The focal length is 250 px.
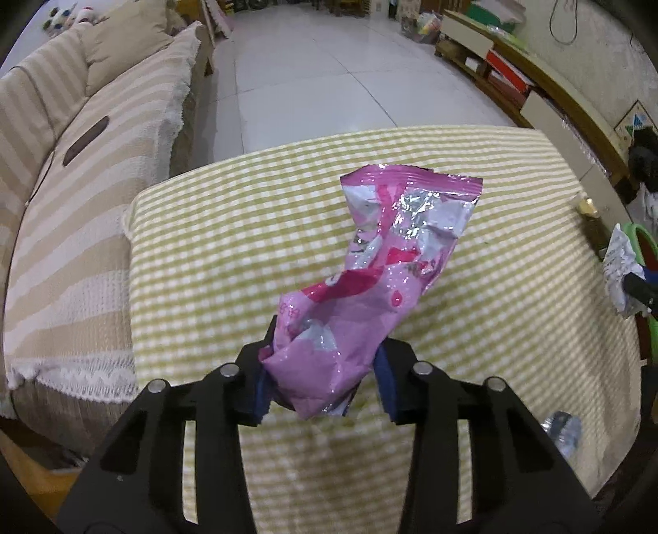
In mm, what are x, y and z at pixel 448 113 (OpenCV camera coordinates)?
(573, -687, 962)

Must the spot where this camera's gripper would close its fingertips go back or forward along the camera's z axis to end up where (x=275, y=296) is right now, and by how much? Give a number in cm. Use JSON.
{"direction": "forward", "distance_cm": 2.9}

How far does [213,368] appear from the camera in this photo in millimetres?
139

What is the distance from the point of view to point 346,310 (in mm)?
92

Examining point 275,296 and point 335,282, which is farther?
point 275,296

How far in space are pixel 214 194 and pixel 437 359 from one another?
0.21m

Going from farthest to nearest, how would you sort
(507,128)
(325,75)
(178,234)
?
(325,75) > (507,128) > (178,234)

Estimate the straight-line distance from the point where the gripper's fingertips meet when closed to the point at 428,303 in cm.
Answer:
7.3

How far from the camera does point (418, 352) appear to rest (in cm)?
14.5

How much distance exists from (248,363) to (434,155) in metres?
0.23

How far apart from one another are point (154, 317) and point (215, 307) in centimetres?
5.4

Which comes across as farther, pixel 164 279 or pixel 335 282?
pixel 164 279

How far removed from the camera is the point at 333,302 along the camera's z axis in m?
0.09

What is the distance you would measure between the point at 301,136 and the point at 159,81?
0.56 meters

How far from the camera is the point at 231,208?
7.34 inches

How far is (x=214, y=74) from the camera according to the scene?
3.858 ft

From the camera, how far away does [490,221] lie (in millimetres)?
184

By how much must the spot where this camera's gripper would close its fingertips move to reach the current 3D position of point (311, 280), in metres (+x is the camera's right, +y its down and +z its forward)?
(-0.010, -0.020, 0.033)

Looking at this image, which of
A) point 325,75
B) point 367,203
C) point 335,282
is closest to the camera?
point 335,282

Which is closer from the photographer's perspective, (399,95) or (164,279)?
(164,279)

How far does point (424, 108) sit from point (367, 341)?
1219 millimetres

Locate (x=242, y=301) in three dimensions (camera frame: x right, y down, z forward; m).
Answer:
(-0.055, 0.028, 0.157)

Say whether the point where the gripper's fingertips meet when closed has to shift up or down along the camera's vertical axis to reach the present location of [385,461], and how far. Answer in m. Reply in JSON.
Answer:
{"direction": "down", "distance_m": 0.091}

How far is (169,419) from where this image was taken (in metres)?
0.05

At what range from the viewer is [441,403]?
0.06 metres

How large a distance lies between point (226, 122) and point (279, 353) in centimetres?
113.4

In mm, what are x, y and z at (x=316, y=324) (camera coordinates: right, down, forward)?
(-4, 25, 92)
